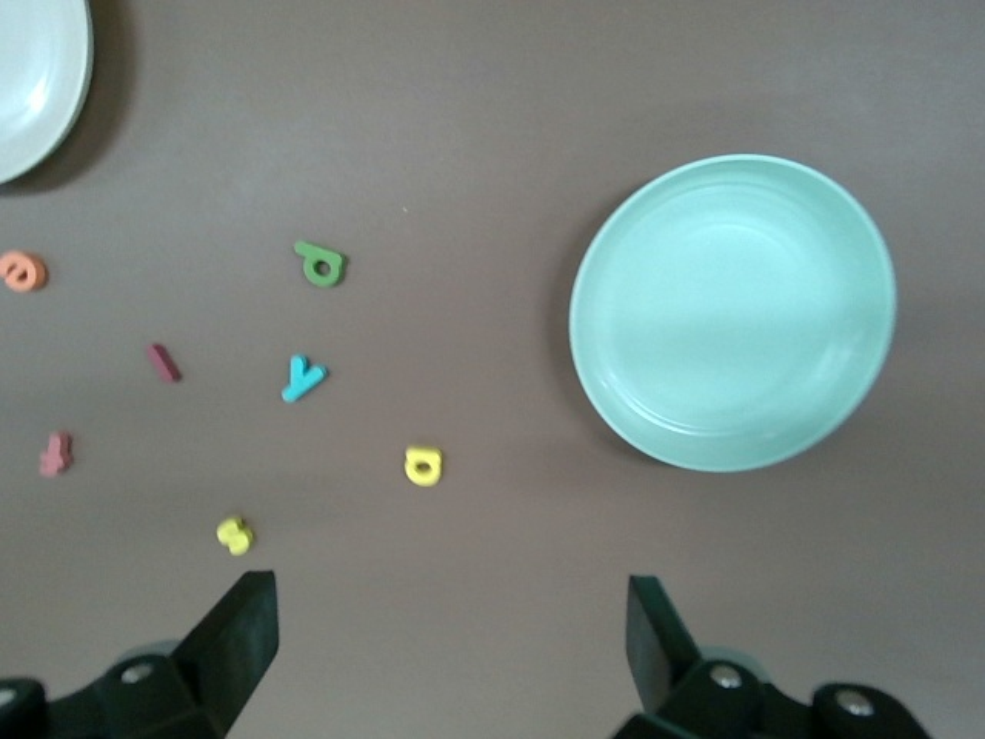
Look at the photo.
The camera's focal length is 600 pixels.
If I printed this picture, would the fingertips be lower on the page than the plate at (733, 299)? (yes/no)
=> yes
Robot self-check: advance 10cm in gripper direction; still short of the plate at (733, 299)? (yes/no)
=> yes
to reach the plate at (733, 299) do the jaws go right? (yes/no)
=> yes
